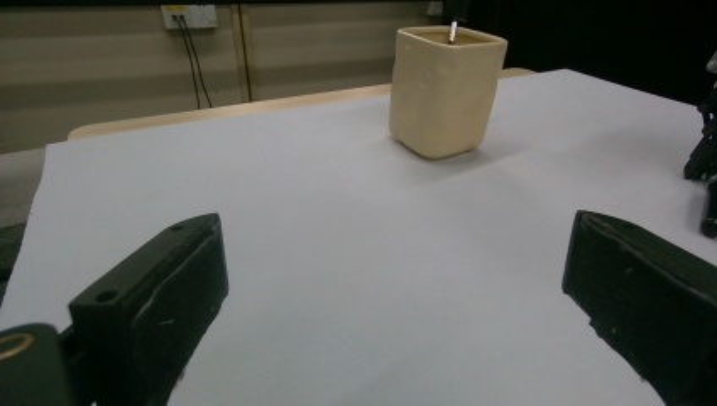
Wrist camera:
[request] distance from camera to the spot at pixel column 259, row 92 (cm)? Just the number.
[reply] 151.0
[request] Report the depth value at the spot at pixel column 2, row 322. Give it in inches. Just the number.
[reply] 7.7
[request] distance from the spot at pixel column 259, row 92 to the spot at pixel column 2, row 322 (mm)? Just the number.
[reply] 1431
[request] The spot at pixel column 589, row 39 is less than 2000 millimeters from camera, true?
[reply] yes
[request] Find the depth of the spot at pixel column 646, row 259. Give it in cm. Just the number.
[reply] 7.2
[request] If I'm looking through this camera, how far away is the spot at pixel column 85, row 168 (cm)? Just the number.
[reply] 32.6
